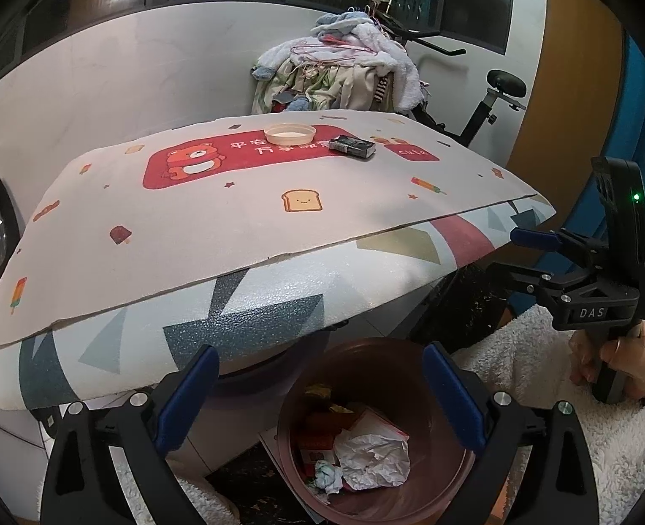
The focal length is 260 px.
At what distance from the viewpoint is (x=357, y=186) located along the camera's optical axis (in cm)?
30.8

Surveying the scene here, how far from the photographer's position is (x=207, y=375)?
0.303 ft

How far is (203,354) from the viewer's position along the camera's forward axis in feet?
0.307

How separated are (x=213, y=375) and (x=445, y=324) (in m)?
0.831

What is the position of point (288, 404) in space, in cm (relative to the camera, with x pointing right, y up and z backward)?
(-3.9, -16.2, -26.6)

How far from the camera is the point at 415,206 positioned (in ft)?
0.951

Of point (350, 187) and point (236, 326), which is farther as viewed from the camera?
point (350, 187)

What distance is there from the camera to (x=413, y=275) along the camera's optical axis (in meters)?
0.225

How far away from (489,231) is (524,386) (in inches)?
8.24

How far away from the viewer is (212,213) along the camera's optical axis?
24.4 centimetres

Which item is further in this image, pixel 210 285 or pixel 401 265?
pixel 401 265

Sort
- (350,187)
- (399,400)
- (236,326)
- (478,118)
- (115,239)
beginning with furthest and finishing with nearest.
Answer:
(478,118)
(399,400)
(350,187)
(115,239)
(236,326)

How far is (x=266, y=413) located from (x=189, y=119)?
1.225 metres

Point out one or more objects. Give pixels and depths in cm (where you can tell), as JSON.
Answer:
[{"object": "small bluish wad", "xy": [327, 475], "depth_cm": 30.1}, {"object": "brown trash bin", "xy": [447, 493]}, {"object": "dark small box", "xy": [351, 147], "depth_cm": 36.8}, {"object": "shallow round dish", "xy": [289, 134]}]

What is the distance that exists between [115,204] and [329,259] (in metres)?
0.281

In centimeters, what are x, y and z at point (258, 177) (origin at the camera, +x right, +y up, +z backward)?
(-7.9, 10.5, -30.3)

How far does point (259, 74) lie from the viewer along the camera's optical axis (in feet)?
3.191

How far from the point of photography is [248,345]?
163mm
